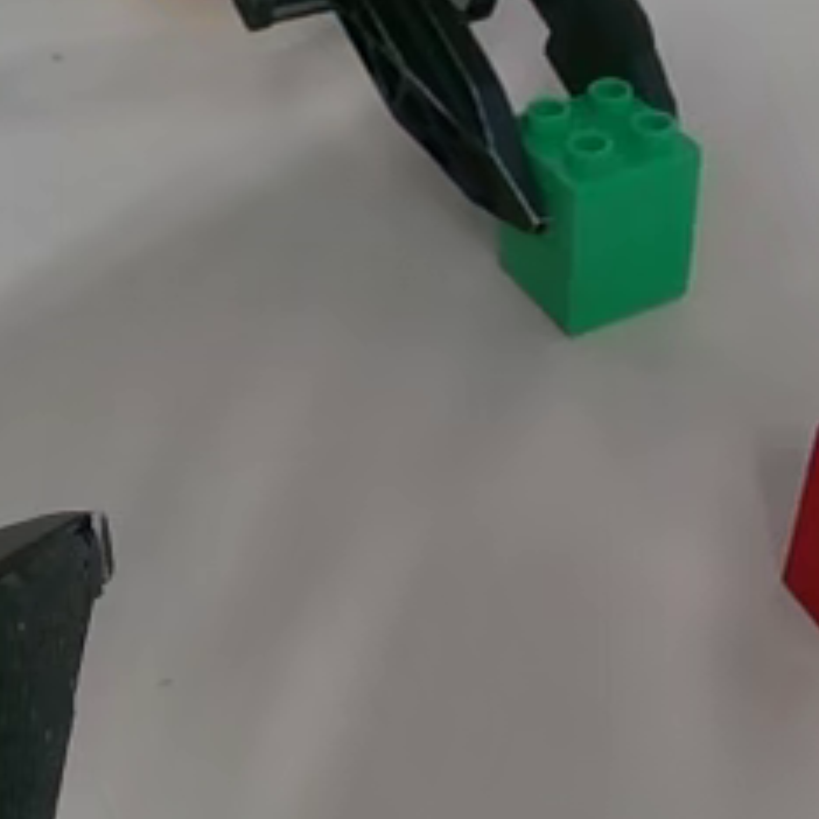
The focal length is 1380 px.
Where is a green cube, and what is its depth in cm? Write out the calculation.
Pixel: (617, 162)
Opposite edges: (590, 332), (611, 81)
Apparent span = sqrt((611 - 590)^2 + (332 - 81)^2) = 252 px
Actual span ≈ 5.4 cm
Depth = focal length * actual span / apparent span = 1380 * 5.4 / 252 = 29.6 cm
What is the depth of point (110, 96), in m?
0.369
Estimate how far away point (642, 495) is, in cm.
26.3
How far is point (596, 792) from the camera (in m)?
0.214
